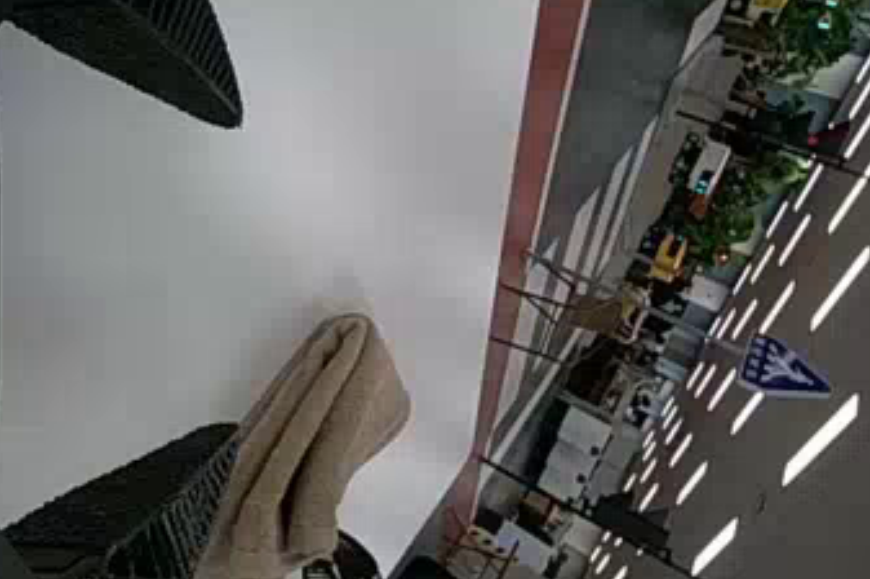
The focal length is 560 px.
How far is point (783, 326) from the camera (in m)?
7.239
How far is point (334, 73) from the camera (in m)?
0.303
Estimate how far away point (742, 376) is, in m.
3.132
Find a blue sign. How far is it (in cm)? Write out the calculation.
Position in the image: (775, 373)
Opposite edges: (744, 357), (830, 386)
Size in the image = sqrt((830 - 744)^2 + (386 - 357)^2) = 91 px
True size: about 48.4 cm
Distance from the camera = focal length * true size / size in the image = 560 * 48.4 / 91 = 297.8 cm
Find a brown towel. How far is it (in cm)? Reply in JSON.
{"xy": [329, 414], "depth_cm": 40.5}
